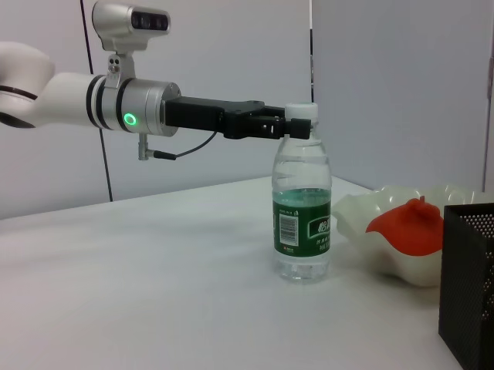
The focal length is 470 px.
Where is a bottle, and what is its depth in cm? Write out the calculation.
Location: (301, 169)
Opposite edges: (301, 103), (301, 280)
Size in the image = 280 - 103 = 177 px
True size ≈ 17.9 cm
Distance = focal length · true size / size in the image = 470 · 17.9 / 177 = 47.5 cm
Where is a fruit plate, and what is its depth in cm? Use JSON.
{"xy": [353, 212], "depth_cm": 56.3}
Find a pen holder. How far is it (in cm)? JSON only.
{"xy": [467, 273], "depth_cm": 32.1}
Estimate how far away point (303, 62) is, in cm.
90.1
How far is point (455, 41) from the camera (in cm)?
59.1
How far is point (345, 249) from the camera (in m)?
0.56
